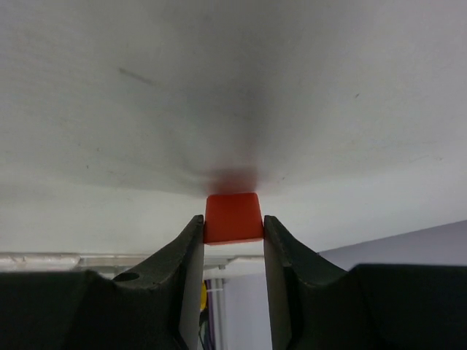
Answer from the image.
lateral correction for the red block at pixel (232, 217): Left 0.2 centimeters.
